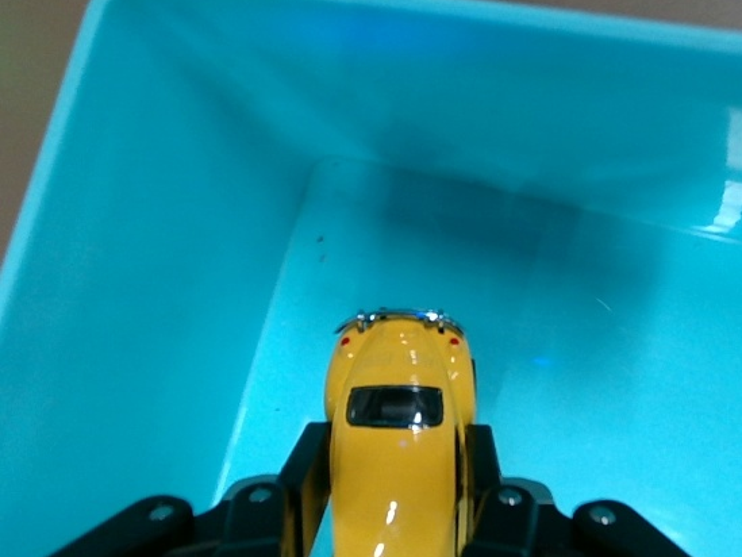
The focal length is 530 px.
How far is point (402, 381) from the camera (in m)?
0.142
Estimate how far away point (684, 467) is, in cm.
17.4
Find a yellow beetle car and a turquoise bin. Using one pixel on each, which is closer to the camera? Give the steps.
Yellow beetle car: at (400, 373), depth ≈ 14.3 cm
Turquoise bin: at (626, 198), depth ≈ 17.8 cm
Depths: 14.3 < 17.8
Closer: yellow beetle car
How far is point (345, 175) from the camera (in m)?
0.216
